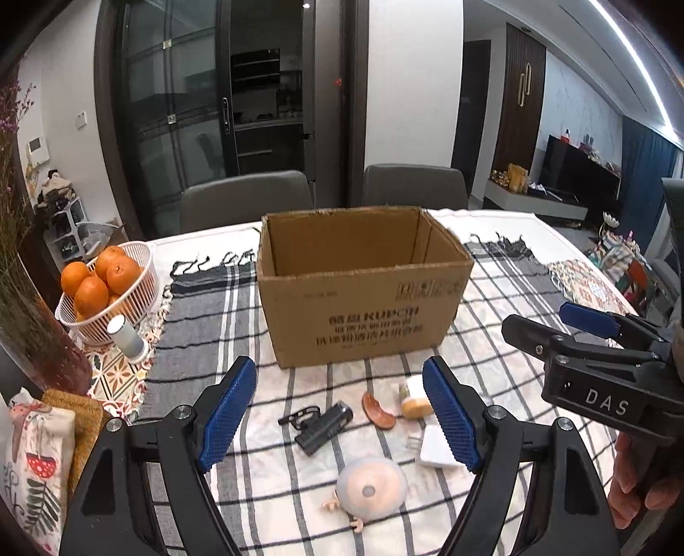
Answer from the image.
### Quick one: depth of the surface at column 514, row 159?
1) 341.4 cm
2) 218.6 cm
2

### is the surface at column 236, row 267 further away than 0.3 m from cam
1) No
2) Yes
2

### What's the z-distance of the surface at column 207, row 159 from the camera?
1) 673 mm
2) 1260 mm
2

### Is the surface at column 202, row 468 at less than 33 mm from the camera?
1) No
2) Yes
1

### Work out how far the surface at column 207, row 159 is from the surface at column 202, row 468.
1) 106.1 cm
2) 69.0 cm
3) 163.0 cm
3

